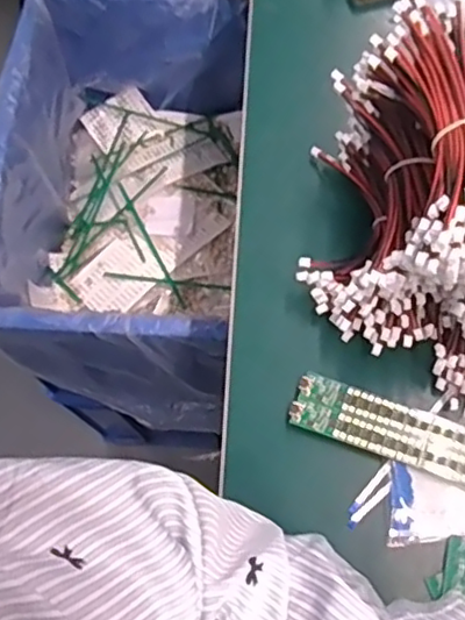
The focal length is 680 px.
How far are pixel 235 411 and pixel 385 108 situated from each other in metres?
0.210

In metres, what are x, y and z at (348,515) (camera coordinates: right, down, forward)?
(0.070, 0.124, 0.403)

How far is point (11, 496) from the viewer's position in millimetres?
260

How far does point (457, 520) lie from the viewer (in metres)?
0.390

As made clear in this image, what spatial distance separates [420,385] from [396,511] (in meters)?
0.080

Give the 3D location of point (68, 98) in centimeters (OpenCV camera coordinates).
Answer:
(-18.6, -24.2, 80.1)

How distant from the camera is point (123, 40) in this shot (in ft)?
2.652

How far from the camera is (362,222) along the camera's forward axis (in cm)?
46.9

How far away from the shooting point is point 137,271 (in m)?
0.783

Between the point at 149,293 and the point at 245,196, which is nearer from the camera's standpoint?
the point at 245,196

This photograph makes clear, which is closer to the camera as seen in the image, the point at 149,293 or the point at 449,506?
the point at 449,506

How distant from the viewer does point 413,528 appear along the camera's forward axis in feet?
1.290

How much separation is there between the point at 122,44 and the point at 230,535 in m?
0.659

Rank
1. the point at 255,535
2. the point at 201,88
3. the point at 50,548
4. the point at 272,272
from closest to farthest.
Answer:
the point at 50,548
the point at 255,535
the point at 272,272
the point at 201,88

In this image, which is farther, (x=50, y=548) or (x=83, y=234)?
(x=83, y=234)

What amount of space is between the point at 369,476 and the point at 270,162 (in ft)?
0.756

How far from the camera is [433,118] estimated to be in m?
0.354

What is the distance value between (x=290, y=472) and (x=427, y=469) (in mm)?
84

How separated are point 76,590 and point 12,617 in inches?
1.56

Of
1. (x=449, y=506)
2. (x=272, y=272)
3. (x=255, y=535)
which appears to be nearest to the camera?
(x=255, y=535)

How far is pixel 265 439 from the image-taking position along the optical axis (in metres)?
0.421

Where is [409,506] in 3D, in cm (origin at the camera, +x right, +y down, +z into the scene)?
(10.7, 11.8, 39.7)

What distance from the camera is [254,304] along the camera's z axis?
451mm
